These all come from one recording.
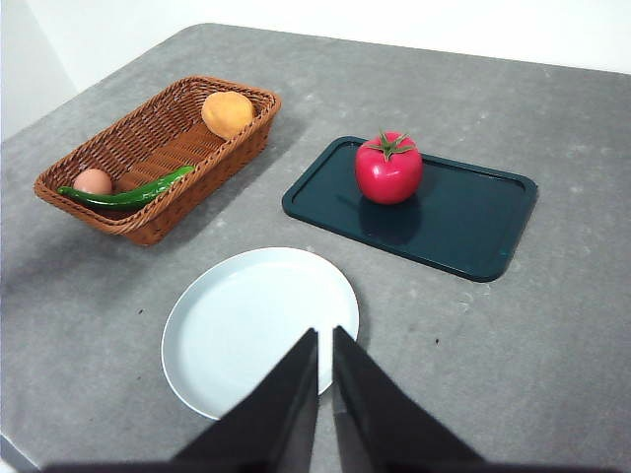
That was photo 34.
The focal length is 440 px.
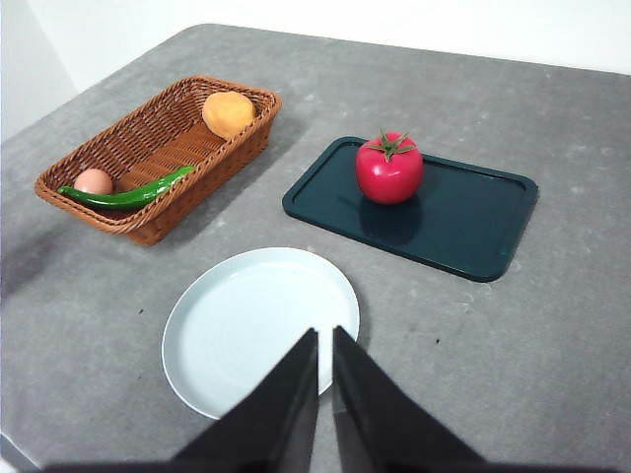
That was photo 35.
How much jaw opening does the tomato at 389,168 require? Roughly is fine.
7cm
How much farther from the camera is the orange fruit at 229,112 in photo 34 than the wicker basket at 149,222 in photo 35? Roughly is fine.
10cm
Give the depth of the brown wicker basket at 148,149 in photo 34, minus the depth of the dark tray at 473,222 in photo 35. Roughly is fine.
16cm
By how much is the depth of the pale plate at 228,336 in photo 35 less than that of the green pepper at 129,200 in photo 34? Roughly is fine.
11cm
